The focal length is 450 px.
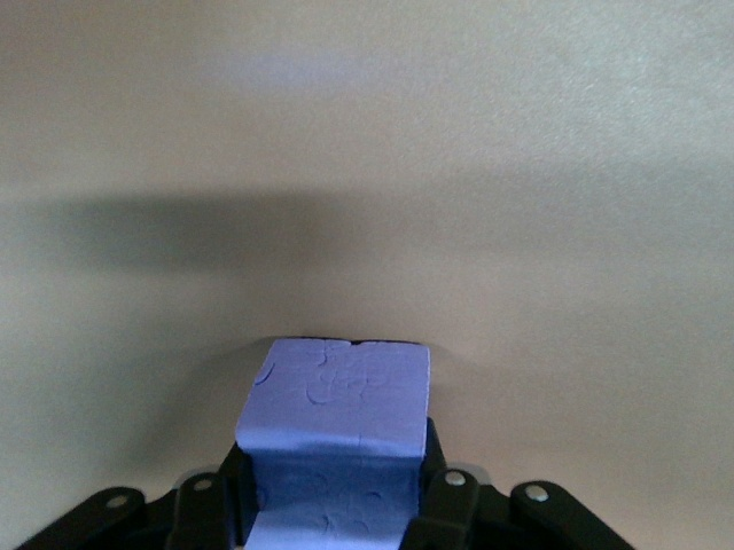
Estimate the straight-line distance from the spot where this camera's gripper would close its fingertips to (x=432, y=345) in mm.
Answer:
51

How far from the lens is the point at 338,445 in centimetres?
12.4

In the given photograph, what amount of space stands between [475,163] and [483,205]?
0.051ft

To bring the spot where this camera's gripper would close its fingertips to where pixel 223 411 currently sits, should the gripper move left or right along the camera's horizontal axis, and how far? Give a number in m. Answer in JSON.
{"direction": "left", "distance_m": 0.055}

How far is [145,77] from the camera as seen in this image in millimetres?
163

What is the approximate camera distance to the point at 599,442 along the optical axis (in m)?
0.185

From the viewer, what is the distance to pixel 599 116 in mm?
151

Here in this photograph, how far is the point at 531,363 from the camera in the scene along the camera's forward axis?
0.178 m

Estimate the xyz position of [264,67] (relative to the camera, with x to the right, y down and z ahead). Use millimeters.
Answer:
(-38, -75, 158)

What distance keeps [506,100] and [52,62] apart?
6.61 inches

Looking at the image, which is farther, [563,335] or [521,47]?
[563,335]

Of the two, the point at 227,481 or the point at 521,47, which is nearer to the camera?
the point at 227,481

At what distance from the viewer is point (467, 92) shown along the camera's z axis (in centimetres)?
15.3

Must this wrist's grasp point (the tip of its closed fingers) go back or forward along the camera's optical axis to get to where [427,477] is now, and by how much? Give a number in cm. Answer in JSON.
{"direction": "back", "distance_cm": 4.4}

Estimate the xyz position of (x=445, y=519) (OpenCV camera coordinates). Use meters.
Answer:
(0.016, 0.052, 0.095)

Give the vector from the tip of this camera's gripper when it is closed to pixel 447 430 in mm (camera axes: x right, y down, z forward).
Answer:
(44, 6, 26)

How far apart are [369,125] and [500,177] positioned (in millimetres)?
51

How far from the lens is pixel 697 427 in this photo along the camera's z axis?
0.179 meters

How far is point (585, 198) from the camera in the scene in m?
0.159

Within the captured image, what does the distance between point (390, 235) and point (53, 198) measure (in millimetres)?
139

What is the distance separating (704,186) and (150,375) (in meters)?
0.232

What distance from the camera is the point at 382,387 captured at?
5.63 inches

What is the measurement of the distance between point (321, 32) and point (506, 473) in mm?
192

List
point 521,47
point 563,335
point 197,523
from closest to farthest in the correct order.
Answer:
1. point 197,523
2. point 521,47
3. point 563,335

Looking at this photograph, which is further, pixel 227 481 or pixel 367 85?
pixel 367 85

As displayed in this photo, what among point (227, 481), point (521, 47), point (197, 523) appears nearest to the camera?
point (197, 523)

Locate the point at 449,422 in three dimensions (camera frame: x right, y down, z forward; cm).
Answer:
(3.4, 6.2, 18.9)
